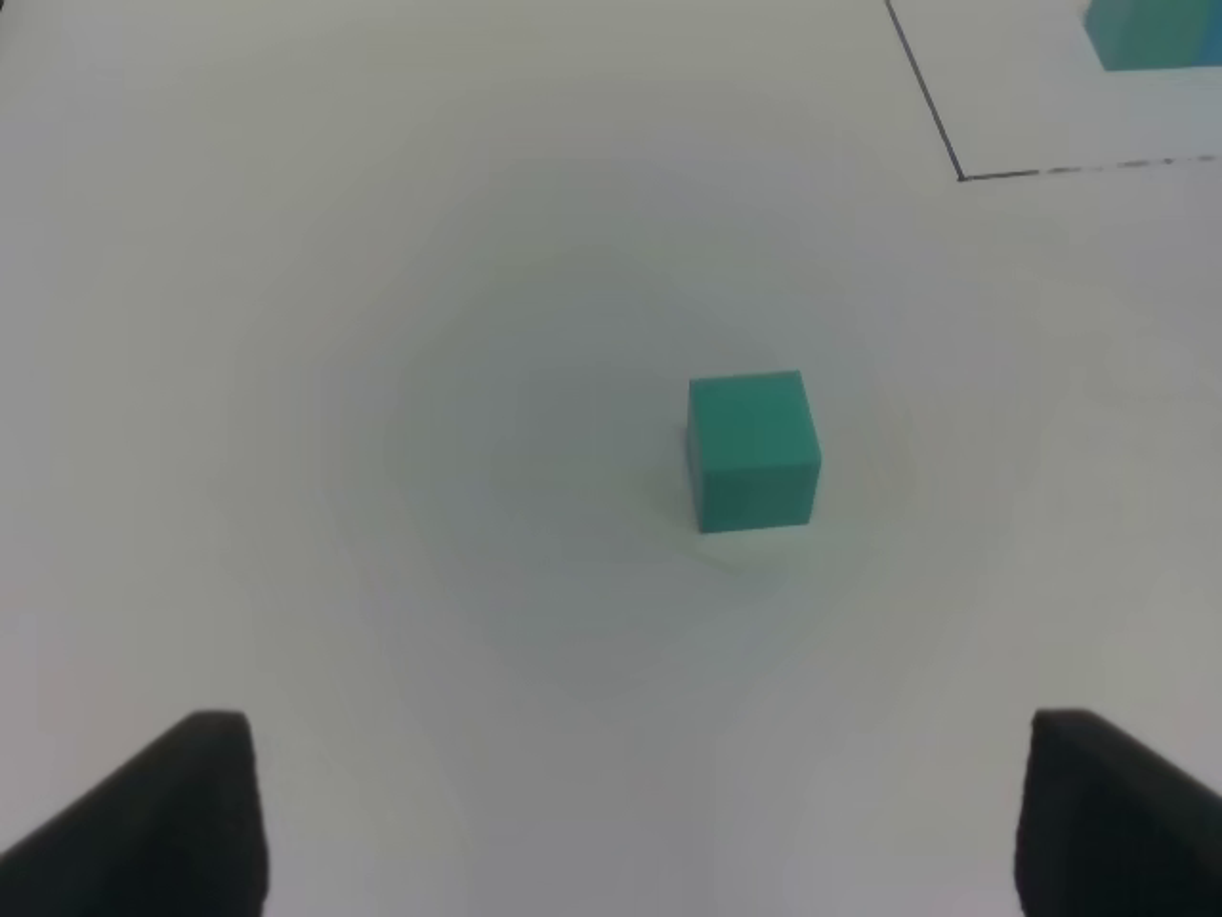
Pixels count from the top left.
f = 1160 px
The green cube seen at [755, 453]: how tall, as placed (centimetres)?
I'd say 4.2 centimeters.
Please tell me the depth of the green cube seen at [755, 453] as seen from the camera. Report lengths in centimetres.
Roughly 39.3 centimeters from the viewpoint.
